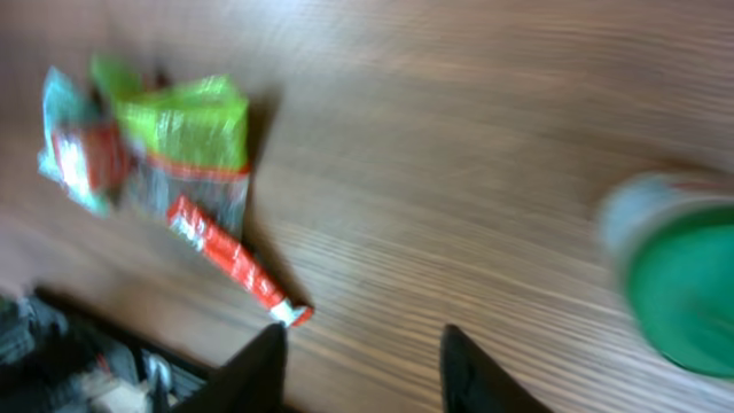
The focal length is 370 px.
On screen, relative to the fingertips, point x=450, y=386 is lower.
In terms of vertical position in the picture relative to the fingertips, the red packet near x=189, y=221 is further up.
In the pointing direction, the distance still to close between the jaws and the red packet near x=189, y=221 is 20.0 cm.
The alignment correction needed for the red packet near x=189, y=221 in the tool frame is 14.5 cm to the left and 6.8 cm down.
